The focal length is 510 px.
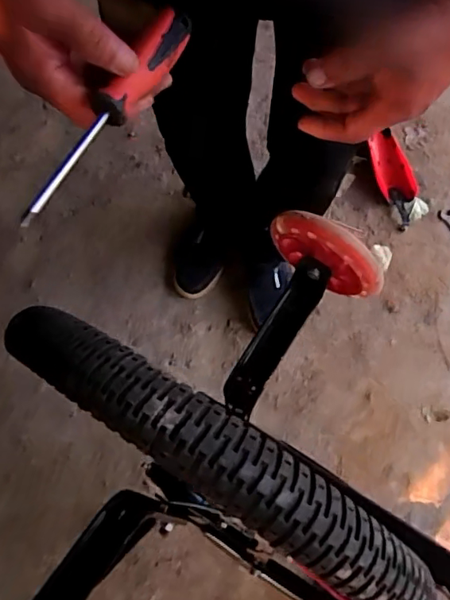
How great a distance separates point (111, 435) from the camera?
1.02 metres

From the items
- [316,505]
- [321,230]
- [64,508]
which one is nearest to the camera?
[316,505]

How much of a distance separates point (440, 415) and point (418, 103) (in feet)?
2.64

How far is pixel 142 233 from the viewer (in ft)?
3.79

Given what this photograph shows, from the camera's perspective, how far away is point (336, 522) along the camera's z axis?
0.36 m

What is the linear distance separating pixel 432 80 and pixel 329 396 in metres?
0.76

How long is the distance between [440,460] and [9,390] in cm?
84.3

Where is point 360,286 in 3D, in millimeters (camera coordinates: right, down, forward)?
(122, -14, 445)

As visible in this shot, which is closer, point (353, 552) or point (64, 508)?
point (353, 552)

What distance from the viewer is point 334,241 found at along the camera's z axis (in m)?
0.41

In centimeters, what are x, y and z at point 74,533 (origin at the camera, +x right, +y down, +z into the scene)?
(-25.3, 39.5, 95.1)

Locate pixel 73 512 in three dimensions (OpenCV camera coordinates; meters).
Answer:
(-0.259, 0.366, 0.963)

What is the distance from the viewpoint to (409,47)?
12.46 inches

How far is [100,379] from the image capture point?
1.246 ft

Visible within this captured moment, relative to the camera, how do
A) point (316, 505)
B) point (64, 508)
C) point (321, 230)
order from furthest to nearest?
1. point (64, 508)
2. point (321, 230)
3. point (316, 505)

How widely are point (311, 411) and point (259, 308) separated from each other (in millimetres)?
221

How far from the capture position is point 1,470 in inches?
40.25

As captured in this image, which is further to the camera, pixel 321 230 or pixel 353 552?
pixel 321 230

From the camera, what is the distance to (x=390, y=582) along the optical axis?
1.234ft

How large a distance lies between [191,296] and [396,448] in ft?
1.63

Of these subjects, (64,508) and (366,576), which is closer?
(366,576)

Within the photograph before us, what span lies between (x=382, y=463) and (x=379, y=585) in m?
0.64

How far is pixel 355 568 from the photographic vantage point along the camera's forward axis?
36.1cm
